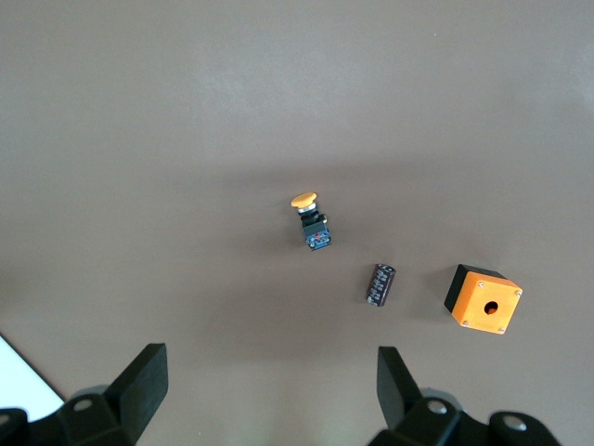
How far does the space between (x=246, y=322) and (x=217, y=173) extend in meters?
0.250

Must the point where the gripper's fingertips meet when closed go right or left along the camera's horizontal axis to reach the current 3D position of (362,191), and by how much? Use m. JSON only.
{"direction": "right", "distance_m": 0.105}

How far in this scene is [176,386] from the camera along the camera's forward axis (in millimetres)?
628

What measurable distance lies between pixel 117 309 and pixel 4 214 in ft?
0.724

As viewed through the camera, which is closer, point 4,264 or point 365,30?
point 365,30

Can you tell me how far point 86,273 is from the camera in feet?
1.864

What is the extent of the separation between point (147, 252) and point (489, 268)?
54.5 cm

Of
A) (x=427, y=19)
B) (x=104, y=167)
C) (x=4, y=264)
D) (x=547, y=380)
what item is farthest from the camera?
(x=547, y=380)

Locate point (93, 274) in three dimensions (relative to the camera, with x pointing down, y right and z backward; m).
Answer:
(0.080, -0.328, -0.569)

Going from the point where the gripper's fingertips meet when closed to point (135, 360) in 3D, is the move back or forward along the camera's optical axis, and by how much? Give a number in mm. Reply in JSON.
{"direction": "back", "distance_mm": 30}

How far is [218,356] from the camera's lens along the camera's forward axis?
613 mm

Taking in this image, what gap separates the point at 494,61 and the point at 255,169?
1.196 ft

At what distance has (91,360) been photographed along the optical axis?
611mm

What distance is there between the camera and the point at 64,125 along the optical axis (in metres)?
0.506

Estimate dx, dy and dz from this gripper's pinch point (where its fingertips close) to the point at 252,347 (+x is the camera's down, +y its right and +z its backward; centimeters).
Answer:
(14.8, -6.8, -44.5)

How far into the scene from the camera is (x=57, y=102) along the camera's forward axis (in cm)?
49.7

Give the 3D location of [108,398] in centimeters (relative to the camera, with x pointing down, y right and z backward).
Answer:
(5.5, -6.1, -11.3)

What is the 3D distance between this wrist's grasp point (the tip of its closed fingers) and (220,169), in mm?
403

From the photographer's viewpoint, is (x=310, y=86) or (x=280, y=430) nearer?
(x=310, y=86)

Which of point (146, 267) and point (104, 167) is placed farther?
point (146, 267)

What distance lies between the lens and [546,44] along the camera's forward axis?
48.6 centimetres

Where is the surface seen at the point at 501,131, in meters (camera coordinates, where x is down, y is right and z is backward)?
(-0.135, 0.294, -0.517)

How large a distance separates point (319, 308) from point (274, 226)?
0.517 feet

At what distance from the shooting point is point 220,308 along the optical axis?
1.928 ft

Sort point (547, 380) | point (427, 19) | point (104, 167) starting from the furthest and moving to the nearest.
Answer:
point (547, 380) → point (104, 167) → point (427, 19)

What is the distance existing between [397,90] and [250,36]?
21.4cm

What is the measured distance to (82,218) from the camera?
0.544 meters
